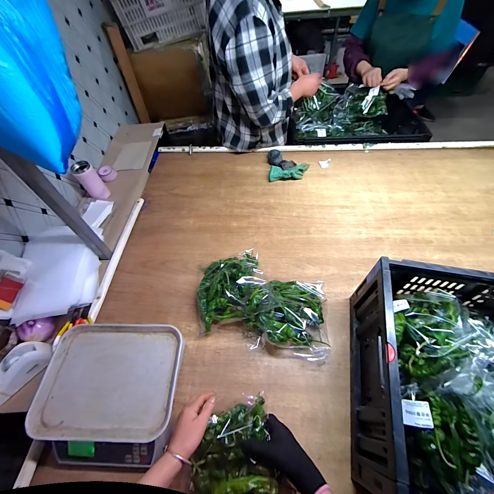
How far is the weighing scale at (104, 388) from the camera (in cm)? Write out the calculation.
Opposite edges: (29, 407), (172, 407)
True span ≈ 31.9 cm
Span in pixels = 172 - 29 = 143 px
Focal length ≈ 240 px
Depth = focal length × true span / span in pixels = 240 × 31.9 / 143 = 53.5 cm
